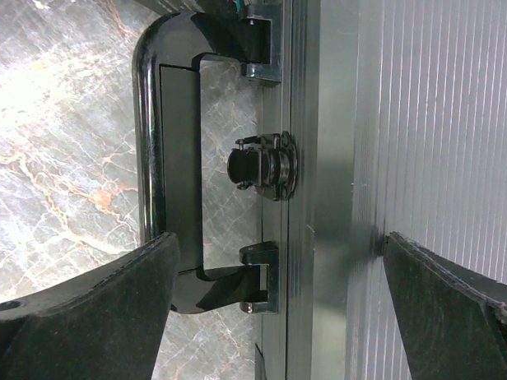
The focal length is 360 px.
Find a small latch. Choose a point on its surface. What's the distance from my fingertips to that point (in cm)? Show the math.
Where the fingertips would meet: at (279, 238), depth ≈ 15.0 cm
Small latch: at (262, 164), depth ≈ 16.4 cm
Forward = object depth − fingertip depth = 16.4 − 15.0 = 1.4 cm
Right of the fingertips ≈ -0.8 cm
Down from the fingertips ≈ -3.2 cm
Total distance = √(forward² + right² + down²) = √(1.4² + (-0.8)² + (-3.2)²) = 3.6 cm
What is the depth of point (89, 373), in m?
0.081
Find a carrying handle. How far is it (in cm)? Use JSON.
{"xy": [188, 36], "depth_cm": 14.8}
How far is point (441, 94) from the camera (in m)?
0.157
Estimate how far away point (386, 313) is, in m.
0.161
